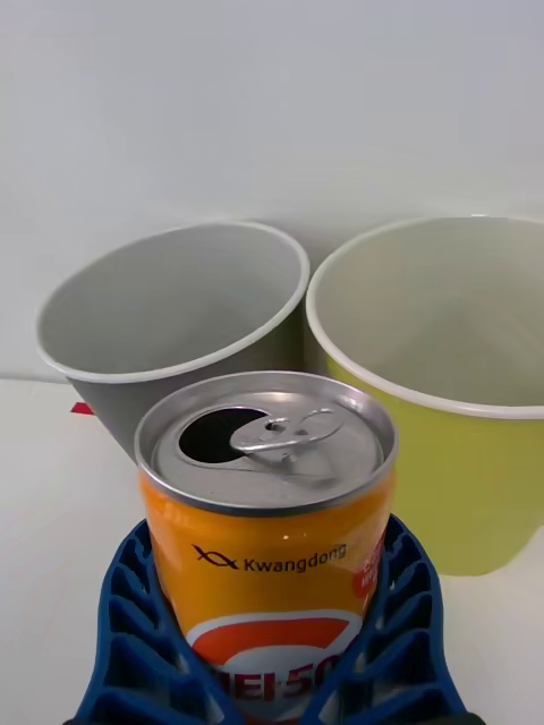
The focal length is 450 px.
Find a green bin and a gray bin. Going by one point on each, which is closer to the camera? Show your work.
Green bin: at (435, 351), depth ~ 39.8 cm
Gray bin: at (170, 312), depth ~ 44.1 cm
Depths: 39.8 < 44.1
Answer: green bin
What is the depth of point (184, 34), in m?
0.308
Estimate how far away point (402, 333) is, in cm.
38.5
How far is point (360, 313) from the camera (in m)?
0.349
